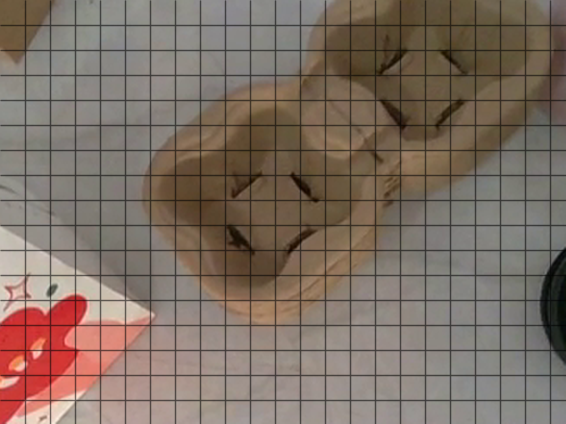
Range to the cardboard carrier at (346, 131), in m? ~0.34 metres
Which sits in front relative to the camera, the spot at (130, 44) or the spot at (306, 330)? The spot at (306, 330)
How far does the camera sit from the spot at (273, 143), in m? ~0.38 metres
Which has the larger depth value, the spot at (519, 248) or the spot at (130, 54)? The spot at (130, 54)
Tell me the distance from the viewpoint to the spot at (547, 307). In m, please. ~0.36 metres
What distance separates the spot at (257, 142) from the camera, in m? ~0.38 metres
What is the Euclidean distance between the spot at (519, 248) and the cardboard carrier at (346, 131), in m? ~0.13 metres
